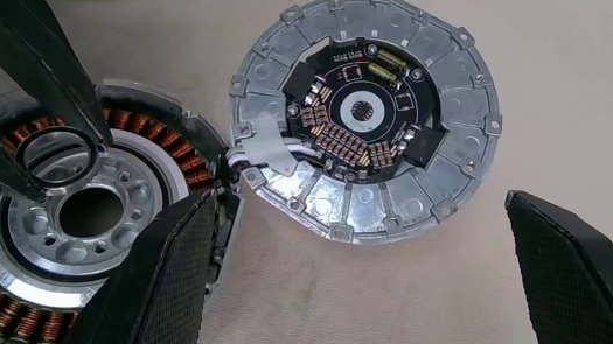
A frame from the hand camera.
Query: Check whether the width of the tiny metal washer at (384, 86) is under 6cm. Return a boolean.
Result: false
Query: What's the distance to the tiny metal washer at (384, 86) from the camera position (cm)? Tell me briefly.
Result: It's 16.2cm away.
